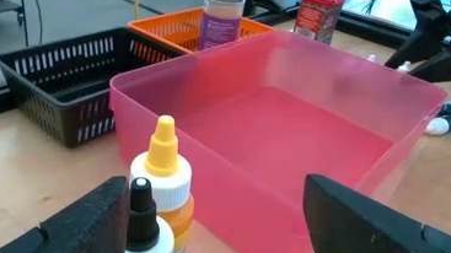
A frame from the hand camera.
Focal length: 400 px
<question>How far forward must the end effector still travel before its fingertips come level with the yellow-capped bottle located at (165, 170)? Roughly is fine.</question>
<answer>6cm.</answer>
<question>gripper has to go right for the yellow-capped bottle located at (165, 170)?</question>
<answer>Nope.</answer>
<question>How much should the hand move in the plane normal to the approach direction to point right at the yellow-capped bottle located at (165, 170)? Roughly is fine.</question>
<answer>Left 2cm, down 2cm.</answer>
